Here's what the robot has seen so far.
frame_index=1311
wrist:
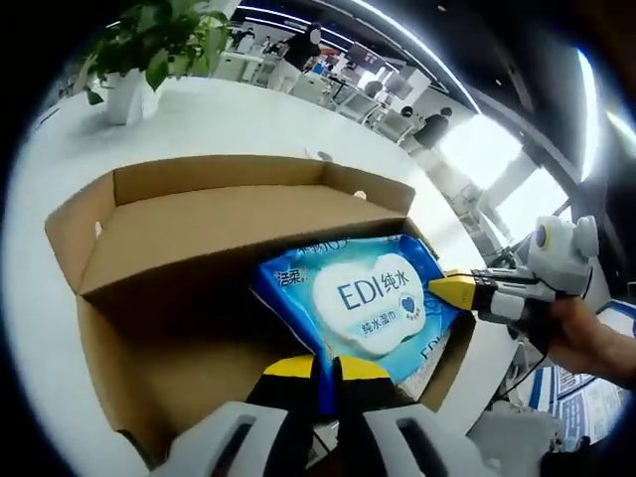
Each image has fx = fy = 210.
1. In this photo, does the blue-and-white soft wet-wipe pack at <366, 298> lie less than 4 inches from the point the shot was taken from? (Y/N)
N
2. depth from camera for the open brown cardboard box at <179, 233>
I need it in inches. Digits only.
4.0
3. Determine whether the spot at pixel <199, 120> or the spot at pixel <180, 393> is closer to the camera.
spot at pixel <180, 393>
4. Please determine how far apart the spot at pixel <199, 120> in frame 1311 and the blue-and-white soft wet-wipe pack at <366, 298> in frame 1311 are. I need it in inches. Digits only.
18.0
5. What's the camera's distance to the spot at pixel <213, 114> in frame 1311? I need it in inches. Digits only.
13.3
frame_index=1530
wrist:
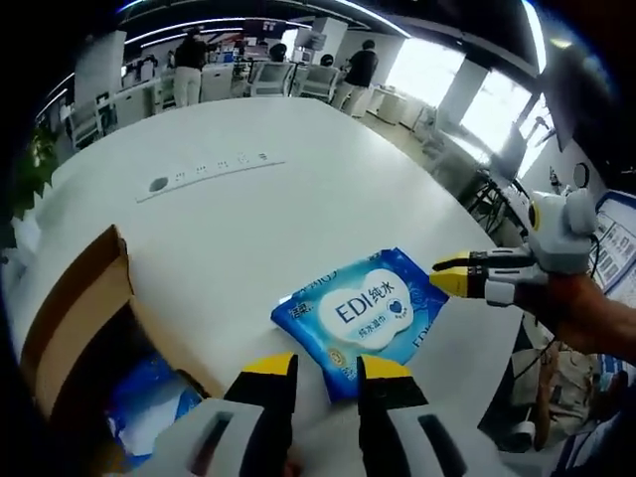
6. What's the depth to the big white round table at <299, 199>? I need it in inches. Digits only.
12.8
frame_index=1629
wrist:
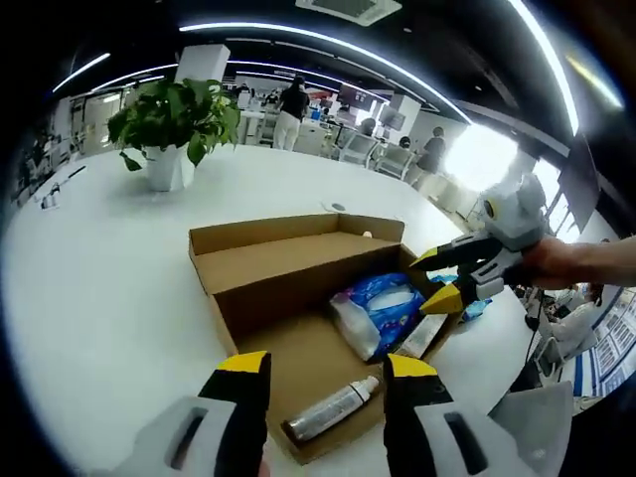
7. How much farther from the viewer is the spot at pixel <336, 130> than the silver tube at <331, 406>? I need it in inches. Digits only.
111.3
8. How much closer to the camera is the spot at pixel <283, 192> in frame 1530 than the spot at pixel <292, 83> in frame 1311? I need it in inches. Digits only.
58.5
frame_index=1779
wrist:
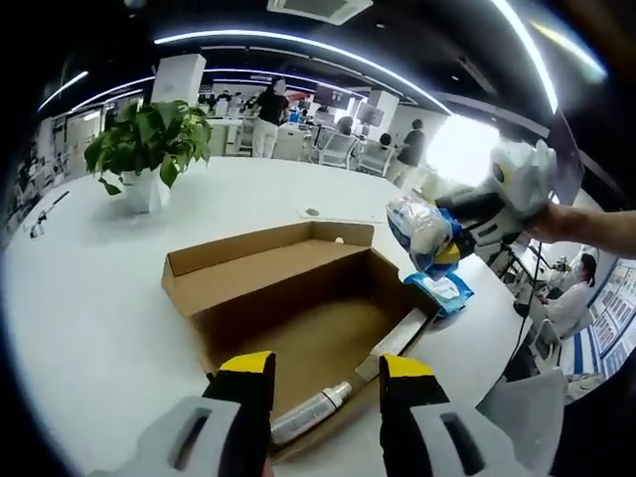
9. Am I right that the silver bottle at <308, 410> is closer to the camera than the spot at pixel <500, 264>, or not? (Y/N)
Y
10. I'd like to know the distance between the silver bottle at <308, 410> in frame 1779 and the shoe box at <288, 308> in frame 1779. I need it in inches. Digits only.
5.6
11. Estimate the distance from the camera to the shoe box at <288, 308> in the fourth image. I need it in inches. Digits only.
11.0
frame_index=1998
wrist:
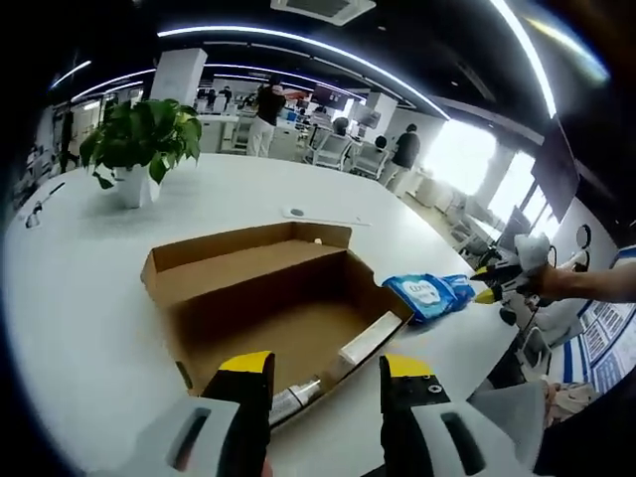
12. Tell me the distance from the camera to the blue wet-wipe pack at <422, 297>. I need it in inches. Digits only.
15.5
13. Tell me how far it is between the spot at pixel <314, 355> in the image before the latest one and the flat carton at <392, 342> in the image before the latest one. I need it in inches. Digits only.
4.1
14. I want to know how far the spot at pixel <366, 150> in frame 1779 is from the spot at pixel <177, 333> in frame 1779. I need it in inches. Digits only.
125.2
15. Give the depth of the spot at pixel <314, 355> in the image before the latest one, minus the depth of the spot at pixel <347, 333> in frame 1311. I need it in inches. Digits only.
5.5
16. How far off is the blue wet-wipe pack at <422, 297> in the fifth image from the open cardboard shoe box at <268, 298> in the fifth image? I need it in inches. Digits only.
11.7
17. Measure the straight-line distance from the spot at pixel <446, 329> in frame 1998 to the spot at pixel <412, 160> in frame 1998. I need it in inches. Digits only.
126.9
